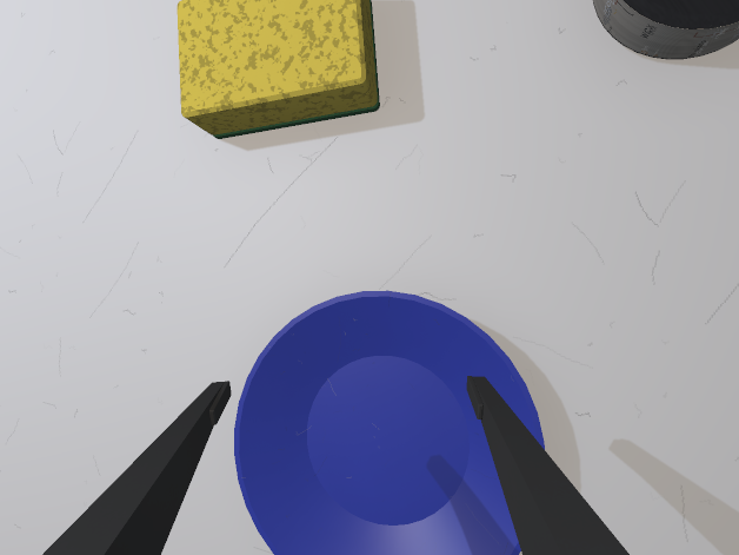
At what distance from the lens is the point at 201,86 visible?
0.848 feet

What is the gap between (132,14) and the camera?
1.046 feet

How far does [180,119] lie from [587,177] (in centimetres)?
25.2

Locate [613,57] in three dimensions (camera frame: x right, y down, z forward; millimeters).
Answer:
(130, -117, 245)

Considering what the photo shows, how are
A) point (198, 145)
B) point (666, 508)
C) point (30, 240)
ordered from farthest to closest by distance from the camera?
point (30, 240) → point (198, 145) → point (666, 508)

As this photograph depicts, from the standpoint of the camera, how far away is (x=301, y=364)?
0.260m

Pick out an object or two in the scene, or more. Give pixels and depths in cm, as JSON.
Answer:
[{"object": "sponge", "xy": [275, 60], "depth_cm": 24.9}, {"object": "plate", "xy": [377, 434], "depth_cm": 25.6}]

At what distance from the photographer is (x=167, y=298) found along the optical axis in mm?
297

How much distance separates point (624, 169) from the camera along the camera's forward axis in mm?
240

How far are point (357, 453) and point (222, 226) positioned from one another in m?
0.159

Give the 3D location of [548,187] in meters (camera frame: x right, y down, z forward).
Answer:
(0.096, -0.048, 0.248)

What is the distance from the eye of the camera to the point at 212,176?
0.970 feet

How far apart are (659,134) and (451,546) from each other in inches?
9.28

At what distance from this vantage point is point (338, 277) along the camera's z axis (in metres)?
0.272

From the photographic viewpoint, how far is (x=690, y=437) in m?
0.225

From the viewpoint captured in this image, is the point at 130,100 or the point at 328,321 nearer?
the point at 328,321

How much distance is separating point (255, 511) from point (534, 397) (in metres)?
0.161

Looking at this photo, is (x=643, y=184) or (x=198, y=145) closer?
(x=643, y=184)
